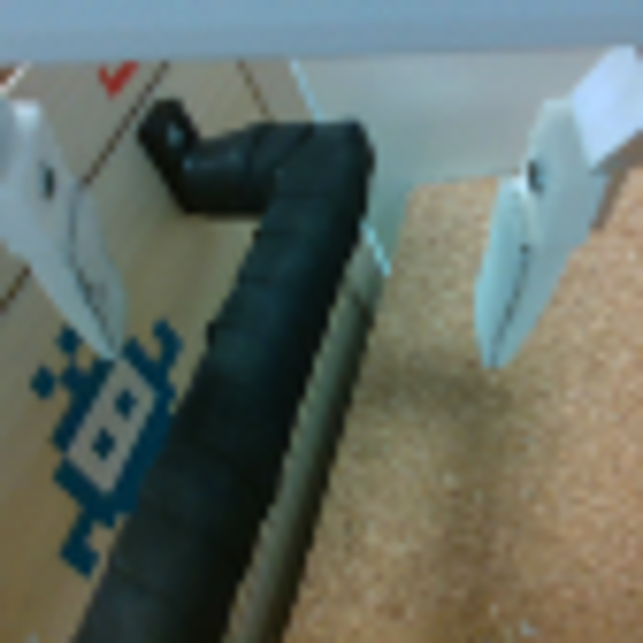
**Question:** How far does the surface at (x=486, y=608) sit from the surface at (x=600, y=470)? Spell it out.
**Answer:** Three inches

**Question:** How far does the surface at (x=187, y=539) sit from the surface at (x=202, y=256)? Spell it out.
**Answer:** Six inches

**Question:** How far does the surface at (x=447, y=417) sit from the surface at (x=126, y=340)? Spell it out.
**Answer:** Six inches

